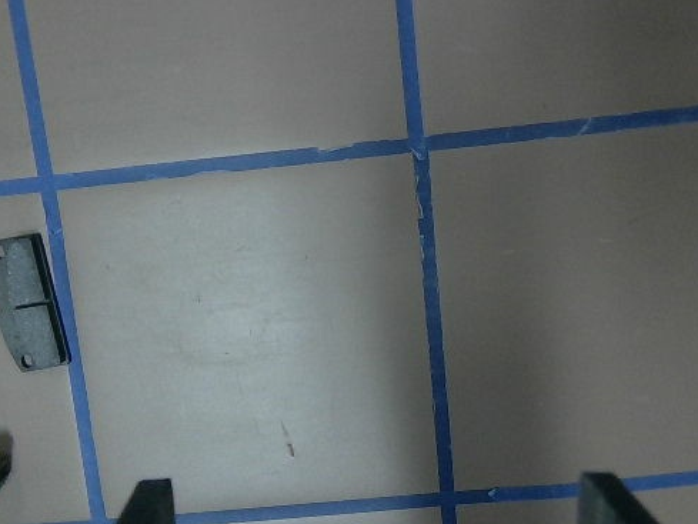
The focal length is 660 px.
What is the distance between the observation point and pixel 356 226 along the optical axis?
1.403ft

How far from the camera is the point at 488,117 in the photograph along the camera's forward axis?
0.418m

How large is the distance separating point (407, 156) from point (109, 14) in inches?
8.14

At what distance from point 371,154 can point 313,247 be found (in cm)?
7.0

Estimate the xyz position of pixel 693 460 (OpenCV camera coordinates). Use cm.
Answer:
(23.0, 13.3, 45.5)

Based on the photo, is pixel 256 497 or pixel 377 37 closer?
pixel 377 37

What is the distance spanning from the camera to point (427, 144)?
420 millimetres

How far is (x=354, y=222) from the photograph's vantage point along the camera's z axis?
42.7 centimetres

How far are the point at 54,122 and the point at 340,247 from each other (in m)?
0.200

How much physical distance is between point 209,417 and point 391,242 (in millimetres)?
171

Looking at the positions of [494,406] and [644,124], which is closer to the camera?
[644,124]

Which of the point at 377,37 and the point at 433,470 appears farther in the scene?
the point at 433,470

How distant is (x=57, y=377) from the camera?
44.1cm

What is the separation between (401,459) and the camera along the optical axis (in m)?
0.453

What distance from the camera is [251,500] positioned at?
17.98 inches

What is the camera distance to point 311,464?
0.453 m

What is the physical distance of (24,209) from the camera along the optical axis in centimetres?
42.3

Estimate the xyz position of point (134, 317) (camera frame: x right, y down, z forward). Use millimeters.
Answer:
(-143, 37, 436)

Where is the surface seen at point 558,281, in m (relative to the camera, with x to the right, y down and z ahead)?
(0.135, 0.013, 0.435)

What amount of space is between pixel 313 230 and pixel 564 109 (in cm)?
17.4

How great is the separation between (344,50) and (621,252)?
218mm
